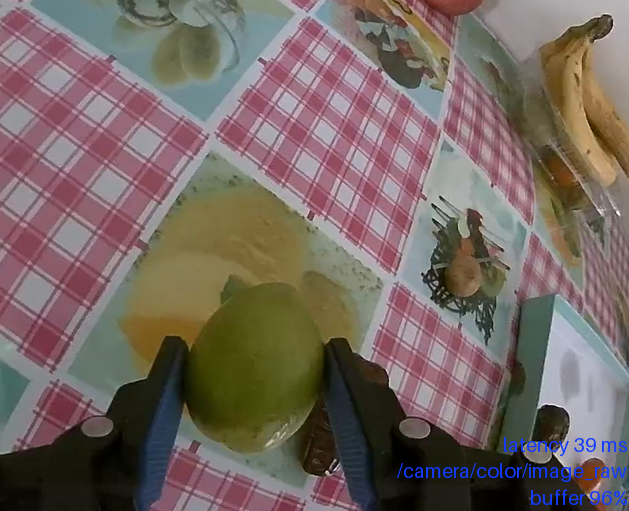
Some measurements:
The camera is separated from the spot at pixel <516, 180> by 0.33 m.
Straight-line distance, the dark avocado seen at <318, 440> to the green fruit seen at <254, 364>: 0.08 m.
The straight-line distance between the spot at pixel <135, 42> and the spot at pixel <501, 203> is 0.28 m.
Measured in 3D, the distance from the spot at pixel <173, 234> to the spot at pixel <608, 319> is 0.49 m.
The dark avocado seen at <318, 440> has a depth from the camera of 0.17 m.
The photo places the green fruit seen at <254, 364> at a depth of 0.11 m.
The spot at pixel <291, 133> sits 0.21 m from the camera.
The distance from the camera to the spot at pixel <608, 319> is 0.42 m.
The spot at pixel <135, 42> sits 0.17 m from the camera.
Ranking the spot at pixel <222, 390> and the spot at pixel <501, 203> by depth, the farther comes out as the spot at pixel <501, 203>.
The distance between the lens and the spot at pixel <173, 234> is 0.17 m.
